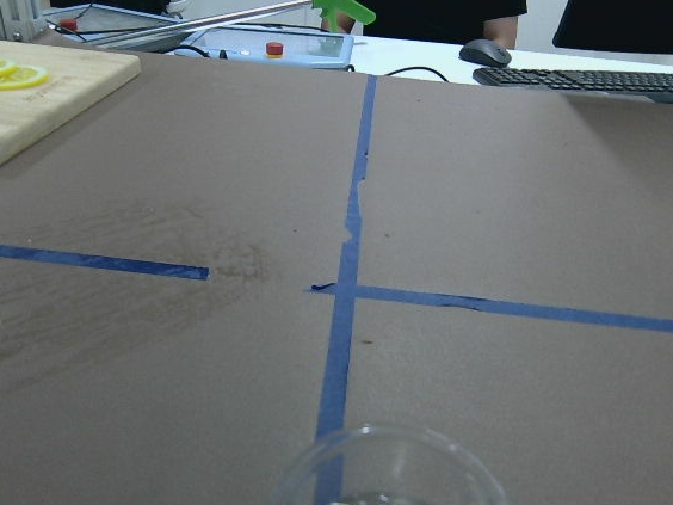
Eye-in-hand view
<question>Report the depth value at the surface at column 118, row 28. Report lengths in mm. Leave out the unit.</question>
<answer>999</answer>
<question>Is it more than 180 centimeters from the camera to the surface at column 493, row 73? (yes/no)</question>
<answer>No</answer>
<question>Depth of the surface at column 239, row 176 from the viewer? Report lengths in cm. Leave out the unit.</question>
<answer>38.0</answer>
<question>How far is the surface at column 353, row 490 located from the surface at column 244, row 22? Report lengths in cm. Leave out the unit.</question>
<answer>98.5</answer>
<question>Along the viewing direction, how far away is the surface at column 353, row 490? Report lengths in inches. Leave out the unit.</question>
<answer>7.1</answer>
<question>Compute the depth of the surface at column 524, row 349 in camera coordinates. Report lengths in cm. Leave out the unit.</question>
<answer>25.5</answer>
